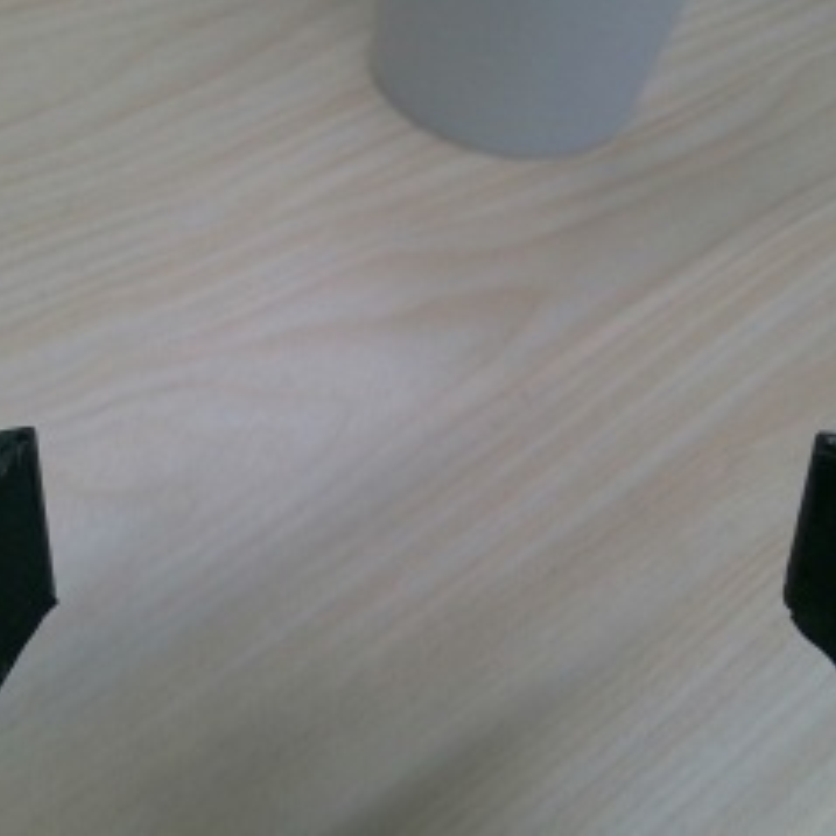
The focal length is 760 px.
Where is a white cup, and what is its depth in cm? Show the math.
Position in the image: (512, 71)
Opposite edges: (376, 76), (645, 76)
Apparent size = 645 - 376 = 269 px
Actual size: about 7.3 cm
Depth = focal length * actual size / apparent size = 760 * 7.3 / 269 = 20.6 cm
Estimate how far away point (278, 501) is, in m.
0.153
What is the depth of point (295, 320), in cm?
17.6
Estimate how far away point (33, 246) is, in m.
0.181
